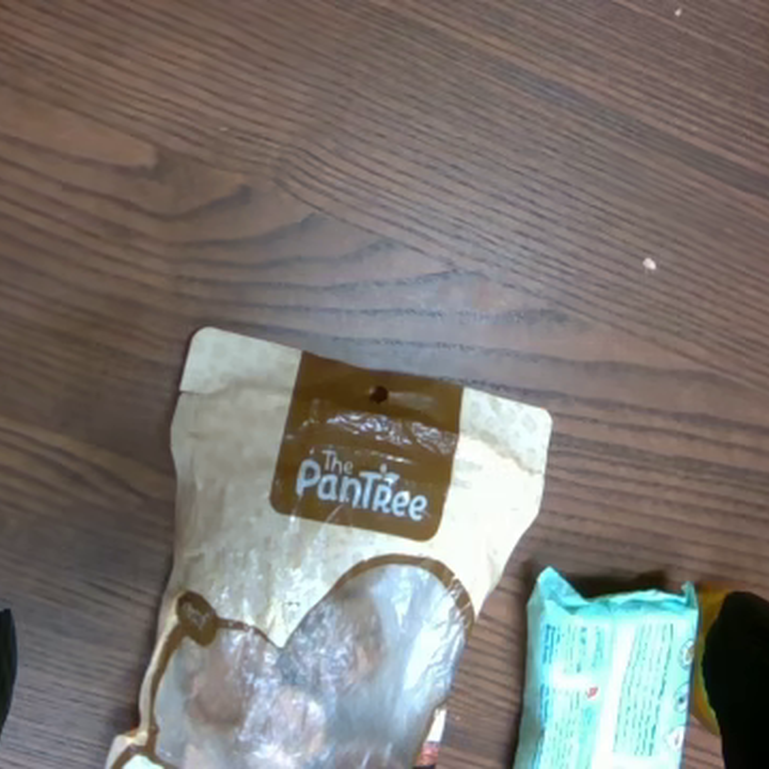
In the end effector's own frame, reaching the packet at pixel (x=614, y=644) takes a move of 116 mm right, 152 mm down and 142 mm forward.
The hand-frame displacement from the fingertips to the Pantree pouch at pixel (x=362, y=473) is 10 mm right, 77 mm down and 157 mm forward.
